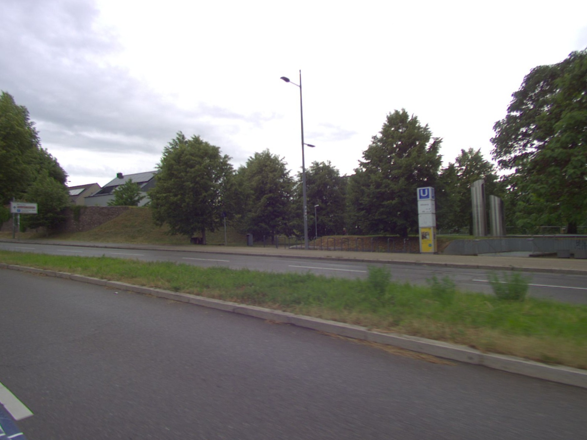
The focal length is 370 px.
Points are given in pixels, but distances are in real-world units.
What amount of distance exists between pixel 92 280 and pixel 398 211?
1812 cm

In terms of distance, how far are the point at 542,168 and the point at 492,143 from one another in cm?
1511

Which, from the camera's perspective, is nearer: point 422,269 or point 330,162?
point 422,269

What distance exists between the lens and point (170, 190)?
26.8 m

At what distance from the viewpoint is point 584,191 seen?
772 inches

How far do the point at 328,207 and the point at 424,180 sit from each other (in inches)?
734

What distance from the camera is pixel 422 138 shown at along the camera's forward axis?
78.1ft

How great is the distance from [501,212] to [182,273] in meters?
27.8

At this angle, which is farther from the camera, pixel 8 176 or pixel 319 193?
pixel 319 193

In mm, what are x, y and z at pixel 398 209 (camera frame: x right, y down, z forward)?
(6366, -600, 22828)

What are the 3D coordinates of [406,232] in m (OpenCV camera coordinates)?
(7.66, 0.79, 25.56)

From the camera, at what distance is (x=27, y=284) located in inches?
372

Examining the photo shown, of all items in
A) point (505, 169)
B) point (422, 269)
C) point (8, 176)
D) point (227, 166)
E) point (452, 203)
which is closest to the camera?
point (422, 269)

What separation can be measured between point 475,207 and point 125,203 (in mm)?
38841

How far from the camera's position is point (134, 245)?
30419 mm

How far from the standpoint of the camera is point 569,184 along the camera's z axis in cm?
1838

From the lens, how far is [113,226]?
121 ft

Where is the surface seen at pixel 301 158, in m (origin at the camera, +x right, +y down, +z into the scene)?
(0.47, -3.41, 21.32)

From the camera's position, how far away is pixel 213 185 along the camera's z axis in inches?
1046

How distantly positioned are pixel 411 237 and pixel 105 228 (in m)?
29.2

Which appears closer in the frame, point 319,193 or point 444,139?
point 444,139

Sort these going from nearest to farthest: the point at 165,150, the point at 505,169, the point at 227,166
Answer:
the point at 227,166 < the point at 505,169 < the point at 165,150

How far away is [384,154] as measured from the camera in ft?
81.8
